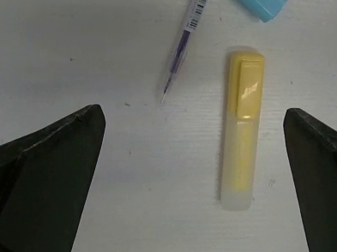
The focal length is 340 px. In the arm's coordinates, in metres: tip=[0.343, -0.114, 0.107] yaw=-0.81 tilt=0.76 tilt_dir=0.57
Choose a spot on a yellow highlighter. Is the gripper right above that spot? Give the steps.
Yellow highlighter: at (241, 125)
Spot straight below the gripper: (175, 82)
Offset right in the picture ≈ 0.044 m
Offset up in the picture ≈ -0.029 m
Picture right, in the arm's axes = (cos(yaw), sin(yaw)) = (cos(-0.81), sin(-0.81)) = (0.689, -0.724)
Picture up, in the arm's axes = (-sin(yaw), cos(yaw)) = (0.724, 0.689)
Move = offset right × picture right + offset up × picture up = 0.044 × (0.689, -0.724) + (-0.029) × (0.724, 0.689) = (0.009, -0.052) m
Target = tip + move = (0.343, -0.114) + (0.009, -0.052) = (0.352, -0.166) m
Distance to move = √(0.009² + (-0.052)²) = 0.053 m
Lined up (within 0.02 m)? 0.053 ≥ 0.02, so no
